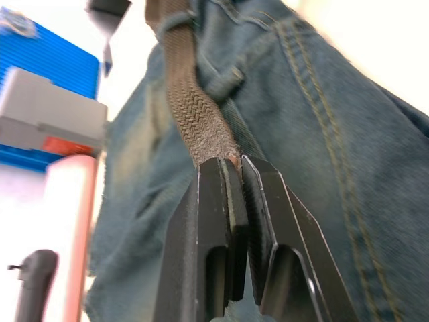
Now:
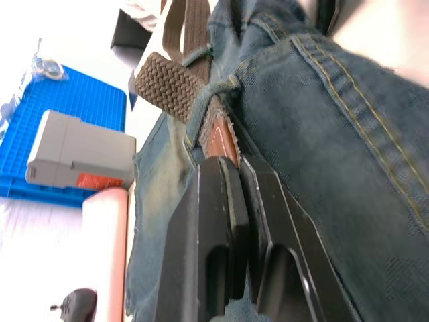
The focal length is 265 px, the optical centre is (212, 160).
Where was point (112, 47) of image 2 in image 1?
[87, 10]
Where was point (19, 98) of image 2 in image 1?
out of view
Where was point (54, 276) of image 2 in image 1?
[13, 237]
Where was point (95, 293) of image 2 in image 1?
[56, 254]
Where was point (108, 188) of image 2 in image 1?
[75, 155]
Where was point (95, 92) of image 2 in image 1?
[67, 55]
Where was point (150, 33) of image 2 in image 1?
[128, 2]
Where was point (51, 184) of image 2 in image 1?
[16, 145]
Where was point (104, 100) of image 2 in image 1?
[77, 66]
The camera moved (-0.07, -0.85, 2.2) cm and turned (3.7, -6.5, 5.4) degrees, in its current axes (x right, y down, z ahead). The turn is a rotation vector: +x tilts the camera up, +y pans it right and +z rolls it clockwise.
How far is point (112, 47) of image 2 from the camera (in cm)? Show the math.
In image 1: (87, 10)
Lens distortion: small
Corrected for the turn = (87, 10) rotated by (-3.7, 6.5, -5.4) degrees = (114, 48)
Disparity in x = 114 - 112 = 2 px, too small to triangulate
Estimated depth ≈ 86.0 cm
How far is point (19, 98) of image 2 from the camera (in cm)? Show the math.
In image 1: out of view, so can't triangulate
Estimated depth ≈ 53.1 cm
